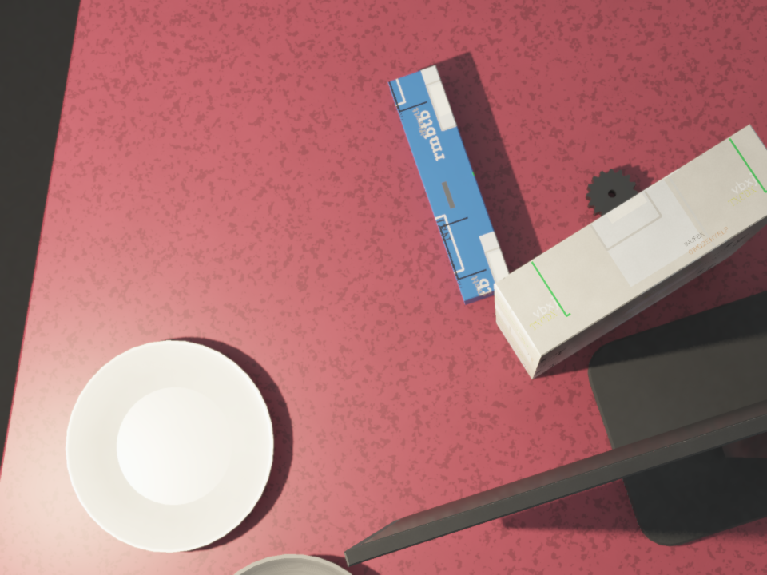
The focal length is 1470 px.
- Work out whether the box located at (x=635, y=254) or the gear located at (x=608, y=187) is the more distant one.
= gear
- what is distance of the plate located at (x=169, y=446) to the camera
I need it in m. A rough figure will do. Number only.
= 1.2
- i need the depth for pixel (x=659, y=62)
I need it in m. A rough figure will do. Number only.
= 1.2
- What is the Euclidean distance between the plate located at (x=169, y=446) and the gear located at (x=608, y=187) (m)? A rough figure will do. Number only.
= 0.4
